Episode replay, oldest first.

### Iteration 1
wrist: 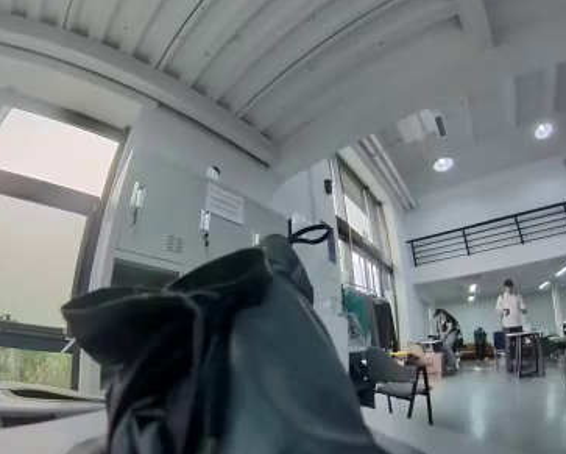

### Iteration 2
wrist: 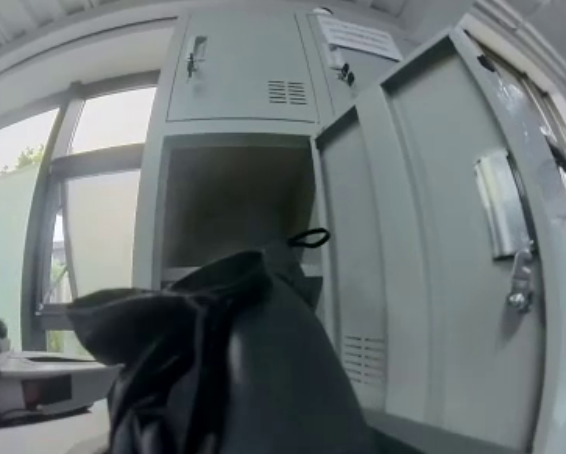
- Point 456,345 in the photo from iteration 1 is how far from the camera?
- It's about 4.37 metres away.
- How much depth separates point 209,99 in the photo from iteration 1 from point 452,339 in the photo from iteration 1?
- 2.62 metres, approximately.
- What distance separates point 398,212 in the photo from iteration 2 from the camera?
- Around 0.25 metres.
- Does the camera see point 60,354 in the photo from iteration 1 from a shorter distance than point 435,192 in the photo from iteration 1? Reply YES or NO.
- YES
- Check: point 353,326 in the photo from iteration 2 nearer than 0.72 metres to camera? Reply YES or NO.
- YES
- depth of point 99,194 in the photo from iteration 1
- Depth: 1.30 metres.
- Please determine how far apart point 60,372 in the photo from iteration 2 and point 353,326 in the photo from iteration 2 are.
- About 0.32 metres.
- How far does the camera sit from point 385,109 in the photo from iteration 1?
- The camera is 1.71 metres from point 385,109 in the photo from iteration 1.
